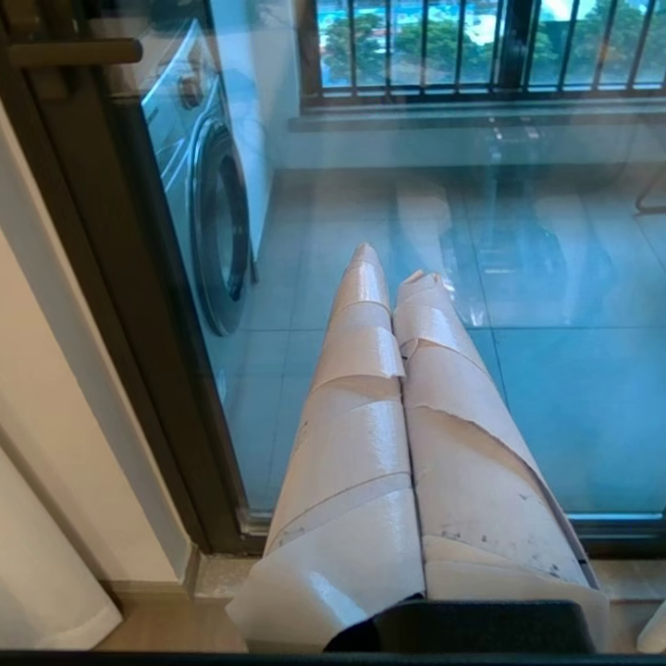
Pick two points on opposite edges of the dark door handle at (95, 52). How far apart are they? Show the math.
Physical span ≈ 12.2 cm
Edge pixels: (9, 55), (143, 51)
Span in pixels = √((143 − 9)² + (55 − 51)²) = 134 px
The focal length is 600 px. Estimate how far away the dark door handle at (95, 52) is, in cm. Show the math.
Distance from the camera = focal length × physical span / span in pixels = 600 × 12.2 / 134 = 54.6 cm
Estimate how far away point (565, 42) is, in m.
0.582
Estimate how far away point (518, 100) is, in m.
0.627
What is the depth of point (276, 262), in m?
0.792
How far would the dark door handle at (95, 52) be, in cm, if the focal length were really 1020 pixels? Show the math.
Distance from the camera = focal length × physical span / span in pixels = 1020 × 12.2 / 134 = 92.9 cm
